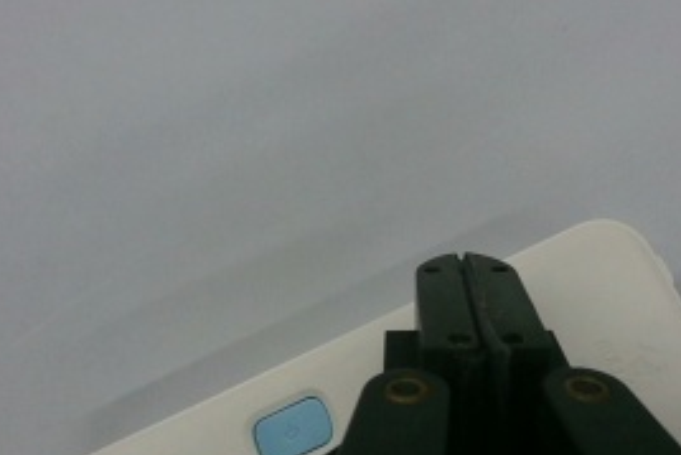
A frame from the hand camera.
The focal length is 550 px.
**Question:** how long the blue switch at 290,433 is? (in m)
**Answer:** 0.018 m

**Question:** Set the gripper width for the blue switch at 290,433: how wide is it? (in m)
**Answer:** 0.011 m

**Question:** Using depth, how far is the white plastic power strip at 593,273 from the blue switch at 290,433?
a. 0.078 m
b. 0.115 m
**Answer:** a

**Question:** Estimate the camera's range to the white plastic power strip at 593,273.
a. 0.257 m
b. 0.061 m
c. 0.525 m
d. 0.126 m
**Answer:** d

